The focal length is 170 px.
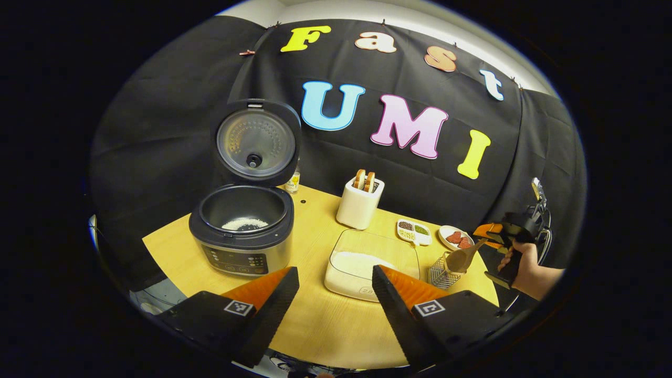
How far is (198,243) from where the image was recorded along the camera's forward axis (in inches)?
8.80

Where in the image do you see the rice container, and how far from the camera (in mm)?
(367, 259), 419 mm

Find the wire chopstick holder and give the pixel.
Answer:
(441, 266)

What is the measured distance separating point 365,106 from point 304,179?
0.544 m

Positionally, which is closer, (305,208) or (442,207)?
(305,208)

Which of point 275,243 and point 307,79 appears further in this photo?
point 307,79

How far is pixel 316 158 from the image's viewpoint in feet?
2.798

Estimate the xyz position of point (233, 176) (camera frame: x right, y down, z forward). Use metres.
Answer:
(-0.278, -0.050, 0.396)

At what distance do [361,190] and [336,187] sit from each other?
1.119 ft

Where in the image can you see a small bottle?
(292, 181)

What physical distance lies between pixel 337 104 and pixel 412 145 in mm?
439

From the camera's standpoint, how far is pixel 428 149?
0.721 metres

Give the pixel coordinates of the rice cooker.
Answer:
(242, 230)

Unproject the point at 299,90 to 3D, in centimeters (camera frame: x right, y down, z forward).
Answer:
(-19.3, -63.1, 73.5)

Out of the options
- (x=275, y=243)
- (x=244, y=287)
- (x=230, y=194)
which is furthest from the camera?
(x=230, y=194)

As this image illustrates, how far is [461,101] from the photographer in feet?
1.871

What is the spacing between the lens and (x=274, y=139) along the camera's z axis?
364 millimetres

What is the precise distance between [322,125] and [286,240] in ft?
2.265

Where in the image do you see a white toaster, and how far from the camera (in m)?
[359,201], 0.553 m

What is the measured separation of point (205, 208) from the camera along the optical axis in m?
0.291

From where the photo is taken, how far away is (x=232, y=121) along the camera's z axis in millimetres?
299

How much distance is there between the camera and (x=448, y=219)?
0.811 m
